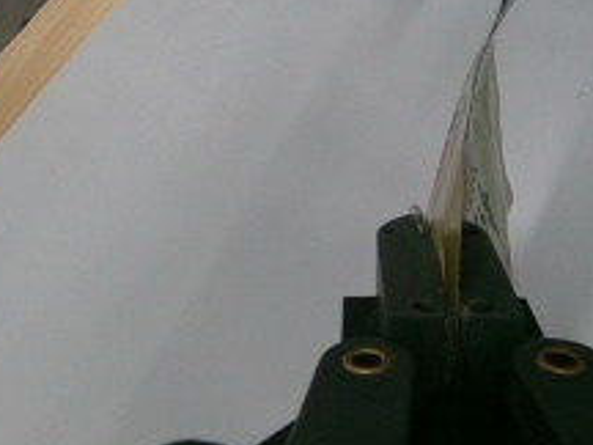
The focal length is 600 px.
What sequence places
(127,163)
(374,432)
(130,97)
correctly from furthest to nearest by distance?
(130,97), (127,163), (374,432)

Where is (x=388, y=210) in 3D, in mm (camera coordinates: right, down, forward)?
(49, -6, 311)

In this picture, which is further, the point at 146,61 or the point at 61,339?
the point at 146,61

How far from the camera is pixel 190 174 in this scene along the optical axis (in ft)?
1.173

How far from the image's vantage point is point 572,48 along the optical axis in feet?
1.083

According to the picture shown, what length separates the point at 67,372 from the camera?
0.316 meters

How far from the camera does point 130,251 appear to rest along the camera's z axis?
0.342 m

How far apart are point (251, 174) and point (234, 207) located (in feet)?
0.073

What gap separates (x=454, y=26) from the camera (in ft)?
1.184

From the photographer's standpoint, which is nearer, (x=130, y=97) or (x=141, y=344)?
(x=141, y=344)

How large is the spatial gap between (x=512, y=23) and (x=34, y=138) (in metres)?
0.310

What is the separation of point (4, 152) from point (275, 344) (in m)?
0.233

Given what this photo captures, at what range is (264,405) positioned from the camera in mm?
280

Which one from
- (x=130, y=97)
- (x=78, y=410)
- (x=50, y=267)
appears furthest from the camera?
(x=130, y=97)

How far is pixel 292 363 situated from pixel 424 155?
0.132 metres

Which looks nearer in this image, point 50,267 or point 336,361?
point 336,361

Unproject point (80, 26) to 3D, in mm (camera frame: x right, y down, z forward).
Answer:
(-163, -151, 480)

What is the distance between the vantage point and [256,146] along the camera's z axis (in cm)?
35.5

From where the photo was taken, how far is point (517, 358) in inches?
2.84

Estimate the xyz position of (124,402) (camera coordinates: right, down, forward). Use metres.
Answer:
(-0.082, 0.088, 0.300)

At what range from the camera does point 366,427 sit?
6.3 centimetres

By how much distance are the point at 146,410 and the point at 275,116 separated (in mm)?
178

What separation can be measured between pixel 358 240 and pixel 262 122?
0.335 feet
